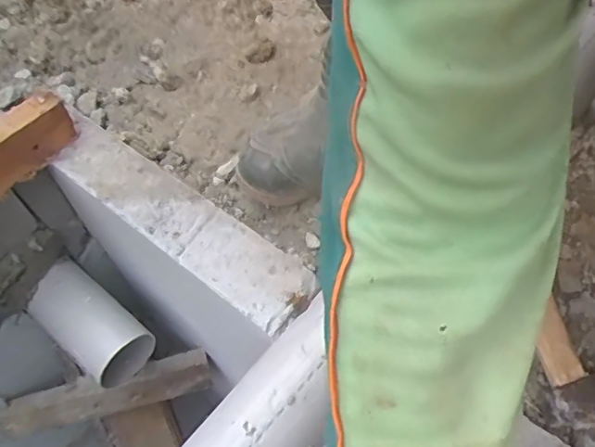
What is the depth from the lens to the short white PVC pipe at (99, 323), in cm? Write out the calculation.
Edges: (41, 278), (139, 371)
Actual size across the line of sight ≈ 17.7 cm
Size in the image = √((139 - 41)² + (371 - 278)²) = 135 px
Focal length ≈ 520 px
Depth = focal length · actual size / size in the image = 520 · 17.7 / 135 = 68.2 cm
